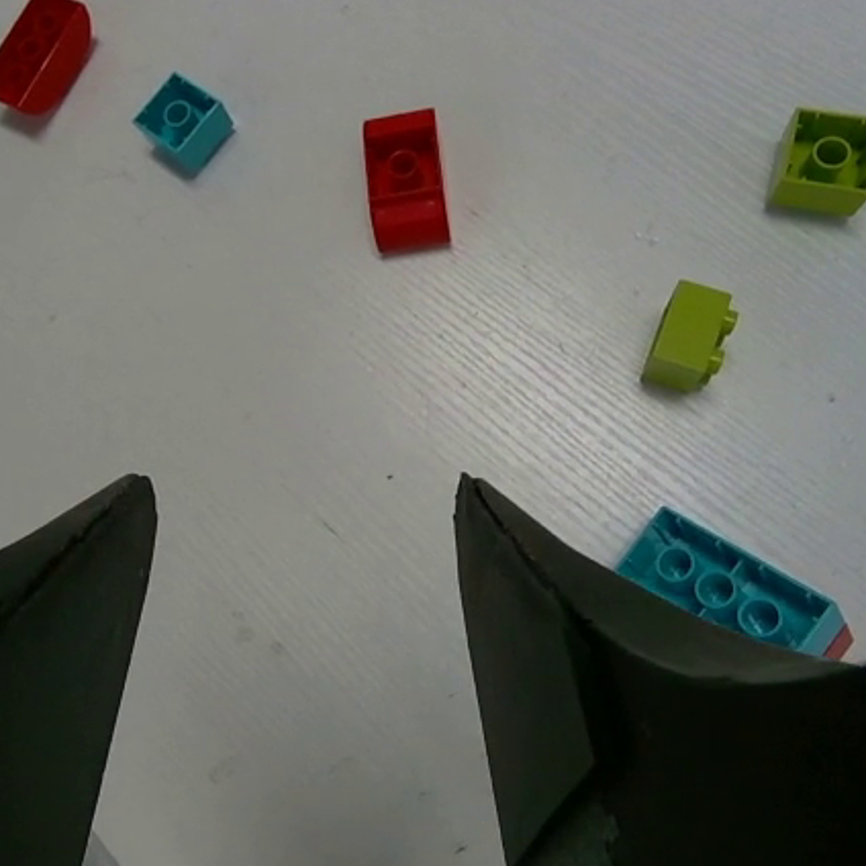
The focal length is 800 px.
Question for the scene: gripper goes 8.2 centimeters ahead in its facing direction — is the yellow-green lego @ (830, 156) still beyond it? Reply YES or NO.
YES
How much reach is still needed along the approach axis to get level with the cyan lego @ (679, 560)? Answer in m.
About 0.055 meters along the axis.
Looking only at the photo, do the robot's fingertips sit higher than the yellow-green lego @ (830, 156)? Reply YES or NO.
NO.
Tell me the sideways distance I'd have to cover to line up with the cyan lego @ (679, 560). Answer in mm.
127 millimeters right or so.
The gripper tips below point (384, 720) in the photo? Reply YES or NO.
NO.
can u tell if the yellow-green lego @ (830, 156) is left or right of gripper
It's right for the yellow-green lego @ (830, 156).
